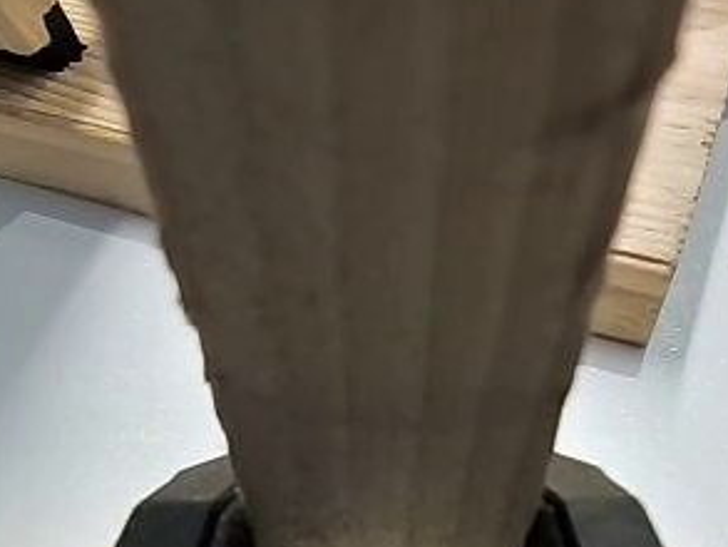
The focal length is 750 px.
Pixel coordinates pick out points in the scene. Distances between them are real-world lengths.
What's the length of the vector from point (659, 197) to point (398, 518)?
0.137 metres.
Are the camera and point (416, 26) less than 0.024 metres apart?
No.
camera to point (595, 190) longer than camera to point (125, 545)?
No.
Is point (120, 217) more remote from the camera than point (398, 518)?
Yes.
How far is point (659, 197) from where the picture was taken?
0.176 metres.
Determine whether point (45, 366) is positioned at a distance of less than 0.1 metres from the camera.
No.
